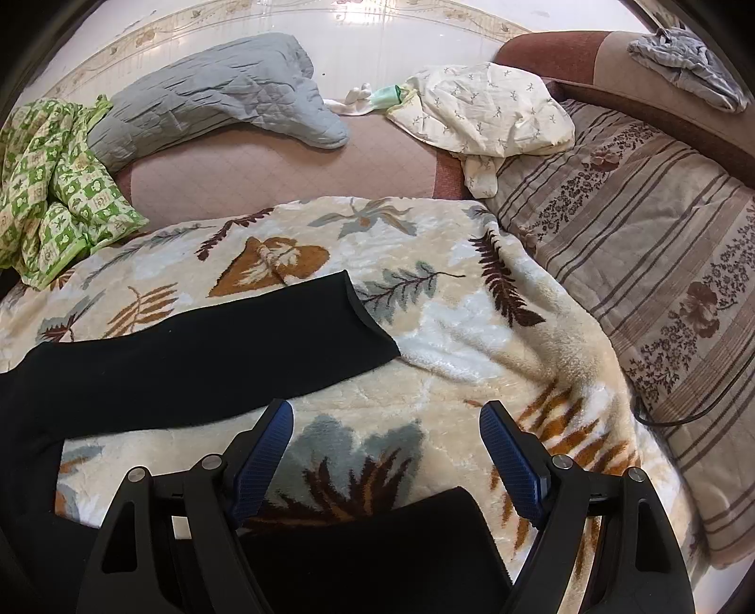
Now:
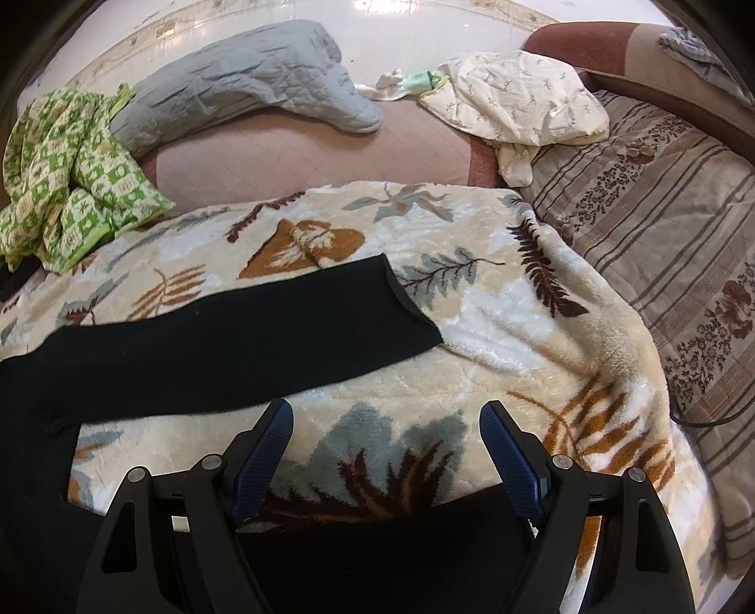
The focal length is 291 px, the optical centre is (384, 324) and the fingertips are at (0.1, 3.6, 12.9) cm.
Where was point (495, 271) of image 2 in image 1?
[454, 284]
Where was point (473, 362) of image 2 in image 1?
[430, 373]
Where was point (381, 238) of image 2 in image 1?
[344, 254]
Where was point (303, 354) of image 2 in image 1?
[269, 369]
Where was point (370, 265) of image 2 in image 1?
[331, 282]
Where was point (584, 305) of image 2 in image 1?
[541, 314]
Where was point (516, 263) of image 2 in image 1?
[476, 275]
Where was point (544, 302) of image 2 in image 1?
[503, 313]
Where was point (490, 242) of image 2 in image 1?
[451, 254]
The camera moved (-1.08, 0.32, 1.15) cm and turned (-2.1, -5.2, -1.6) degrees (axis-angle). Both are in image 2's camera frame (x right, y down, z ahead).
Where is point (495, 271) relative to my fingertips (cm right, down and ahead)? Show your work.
Same point in image 1: (454, 284)
Lens distortion: too large to triangulate
Depth by eye: about 27.7 cm
Right of the camera: about 11.3 cm
Down from the camera: about -5.3 cm
From the fingertips = (right, down, depth) - fingertips = (11.3, -5.3, 27.7) - (0.1, 3.6, 12.9) = (11.2, -8.9, 14.8) cm
Between the fingers? no
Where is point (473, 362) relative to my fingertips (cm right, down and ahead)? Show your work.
Same point in image 1: (430, 373)
Lens distortion: too large to triangulate
Depth by eye: about 19.9 cm
Right of the camera: about 6.3 cm
Down from the camera: about 2.8 cm
From the fingertips = (right, down, depth) - fingertips = (6.3, 2.8, 19.9) - (0.1, 3.6, 12.9) = (6.2, -0.8, 7.0) cm
Between the fingers? no
